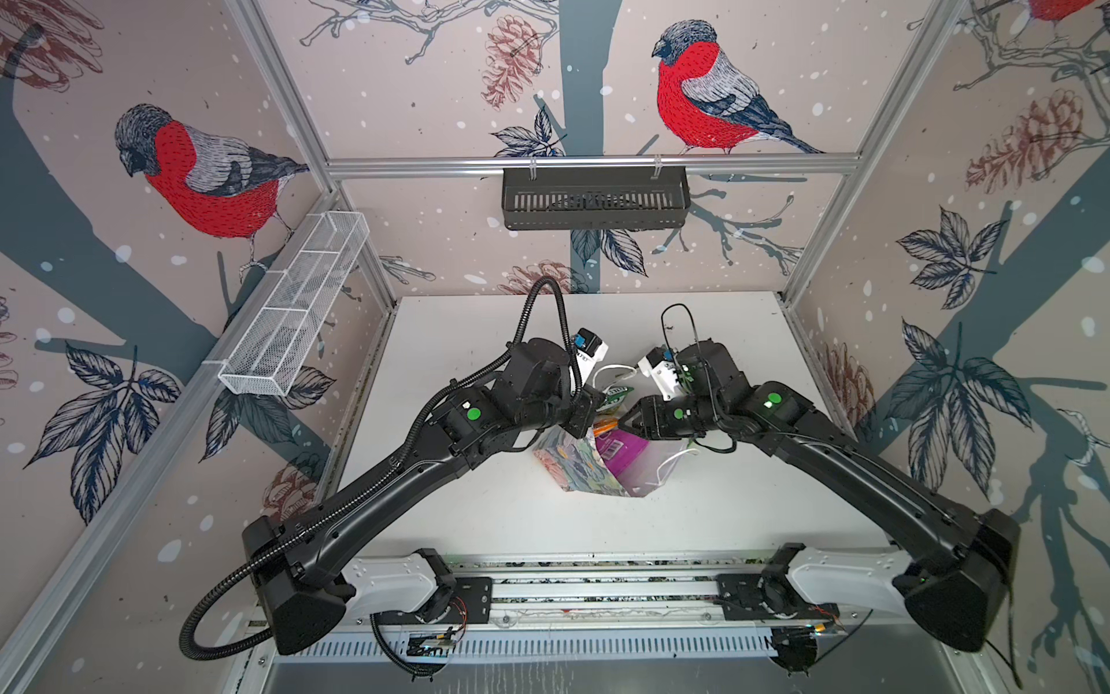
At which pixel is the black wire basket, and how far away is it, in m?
(543, 202), 0.952 m
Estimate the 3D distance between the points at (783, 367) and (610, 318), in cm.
47.6
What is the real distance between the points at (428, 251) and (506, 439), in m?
0.818
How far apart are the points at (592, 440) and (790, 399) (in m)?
0.285
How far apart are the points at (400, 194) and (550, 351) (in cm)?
71.9
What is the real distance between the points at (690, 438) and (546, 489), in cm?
35.5
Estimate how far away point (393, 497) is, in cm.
42.8
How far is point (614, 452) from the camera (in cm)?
78.8
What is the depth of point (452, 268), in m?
1.196
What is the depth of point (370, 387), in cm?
105.1
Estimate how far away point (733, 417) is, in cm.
53.7
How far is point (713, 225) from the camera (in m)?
1.103
